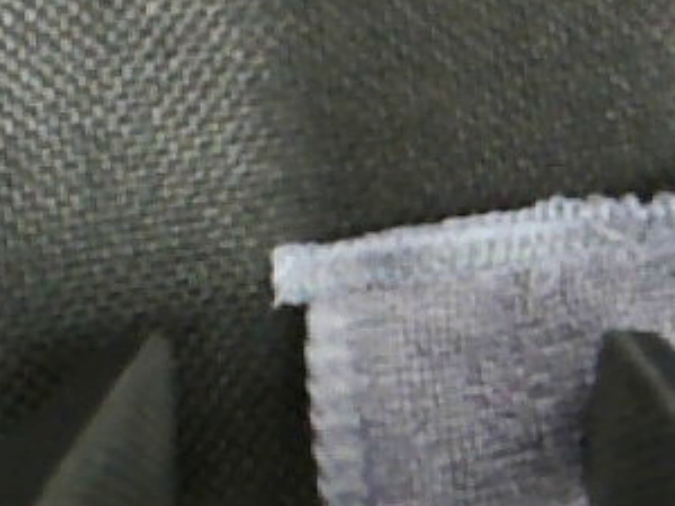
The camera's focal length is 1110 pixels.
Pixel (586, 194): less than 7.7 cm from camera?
no
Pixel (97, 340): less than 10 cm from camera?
no
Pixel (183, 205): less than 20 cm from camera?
yes
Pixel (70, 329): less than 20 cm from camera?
yes
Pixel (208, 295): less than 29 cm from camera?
yes
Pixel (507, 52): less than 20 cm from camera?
yes
